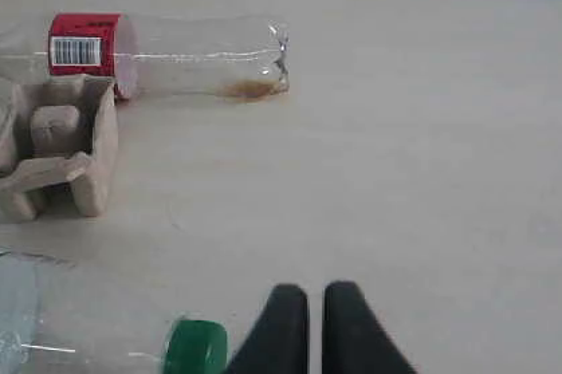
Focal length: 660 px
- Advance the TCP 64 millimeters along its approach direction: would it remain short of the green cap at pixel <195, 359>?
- yes
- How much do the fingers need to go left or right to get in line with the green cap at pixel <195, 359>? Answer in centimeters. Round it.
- Looks like 5 centimeters left.
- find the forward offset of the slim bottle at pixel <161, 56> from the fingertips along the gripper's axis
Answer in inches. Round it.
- 15 inches ahead.
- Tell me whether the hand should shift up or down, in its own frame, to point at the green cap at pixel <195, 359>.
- Move the gripper down.
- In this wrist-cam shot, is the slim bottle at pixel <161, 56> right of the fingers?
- no
